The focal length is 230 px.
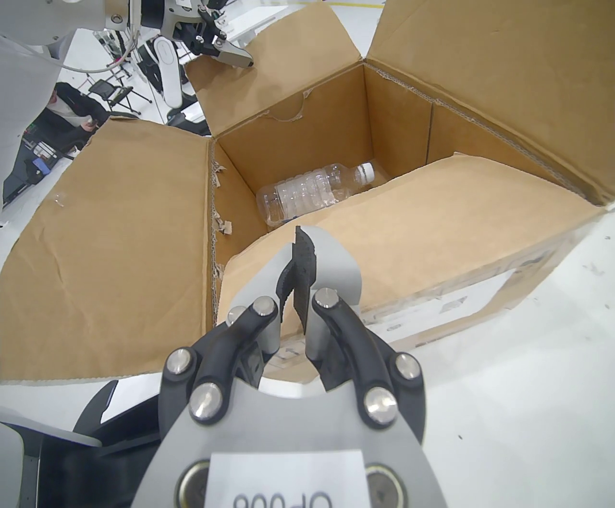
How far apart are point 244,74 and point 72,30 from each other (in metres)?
0.192

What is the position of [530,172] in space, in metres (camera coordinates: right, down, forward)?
(0.150, -0.048, 0.134)

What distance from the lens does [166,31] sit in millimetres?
252

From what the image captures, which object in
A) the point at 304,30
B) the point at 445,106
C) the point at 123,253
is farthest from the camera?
the point at 304,30

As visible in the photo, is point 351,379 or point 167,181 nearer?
point 351,379

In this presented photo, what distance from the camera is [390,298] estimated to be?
4.67 inches

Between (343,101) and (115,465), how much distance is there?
0.928m

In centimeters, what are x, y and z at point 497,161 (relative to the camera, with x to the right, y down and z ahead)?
(14.5, -6.3, 15.6)

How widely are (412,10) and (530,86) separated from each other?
0.485ft

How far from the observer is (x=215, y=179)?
259mm

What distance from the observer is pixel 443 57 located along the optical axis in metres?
0.175

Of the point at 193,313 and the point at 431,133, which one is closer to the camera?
the point at 193,313

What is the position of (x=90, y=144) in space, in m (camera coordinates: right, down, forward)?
(-0.191, -0.096, 0.202)

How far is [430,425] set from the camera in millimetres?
199

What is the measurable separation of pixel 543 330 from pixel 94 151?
452mm

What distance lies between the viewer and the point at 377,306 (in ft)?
0.389

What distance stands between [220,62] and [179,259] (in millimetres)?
306

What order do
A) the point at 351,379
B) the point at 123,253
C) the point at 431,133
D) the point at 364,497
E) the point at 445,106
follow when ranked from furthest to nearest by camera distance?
1. the point at 431,133
2. the point at 445,106
3. the point at 123,253
4. the point at 351,379
5. the point at 364,497

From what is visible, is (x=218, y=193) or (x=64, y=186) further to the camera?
(x=218, y=193)

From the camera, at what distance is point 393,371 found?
0.219ft

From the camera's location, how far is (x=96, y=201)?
0.169 metres

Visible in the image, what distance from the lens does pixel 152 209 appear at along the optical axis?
0.612 feet
